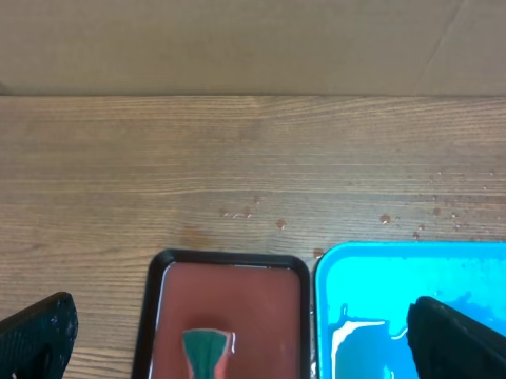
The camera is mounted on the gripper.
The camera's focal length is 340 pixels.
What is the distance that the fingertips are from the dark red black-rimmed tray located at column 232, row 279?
approx. 13.3 inches

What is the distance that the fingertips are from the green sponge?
approx. 12.3 inches

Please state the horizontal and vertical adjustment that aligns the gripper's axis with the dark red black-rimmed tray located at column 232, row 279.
left by 0.5 inches; down by 8.4 inches

